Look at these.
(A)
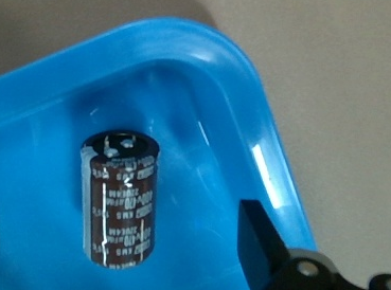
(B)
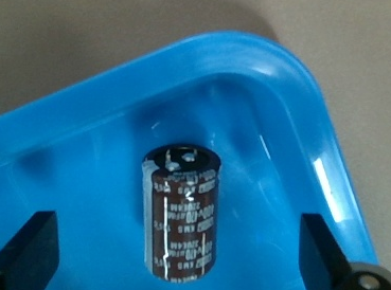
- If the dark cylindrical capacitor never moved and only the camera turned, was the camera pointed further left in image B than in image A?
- Yes
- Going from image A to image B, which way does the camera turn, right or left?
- Left
